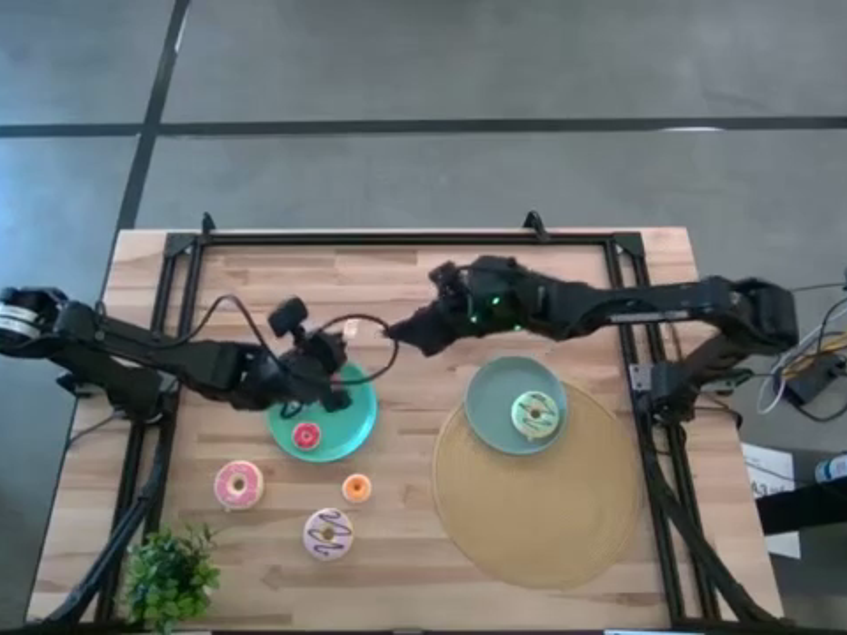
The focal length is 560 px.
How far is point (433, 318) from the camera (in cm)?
73.7
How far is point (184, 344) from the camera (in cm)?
73.0
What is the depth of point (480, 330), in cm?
78.7
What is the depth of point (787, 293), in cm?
68.1
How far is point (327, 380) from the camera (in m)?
0.873
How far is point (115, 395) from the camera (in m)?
0.883
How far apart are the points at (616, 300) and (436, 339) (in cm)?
23.5
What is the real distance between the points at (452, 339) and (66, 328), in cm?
49.2
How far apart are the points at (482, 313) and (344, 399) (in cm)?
24.7
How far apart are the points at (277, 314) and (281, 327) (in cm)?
2.1
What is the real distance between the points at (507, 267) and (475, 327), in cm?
11.1
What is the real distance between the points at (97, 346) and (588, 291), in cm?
62.0
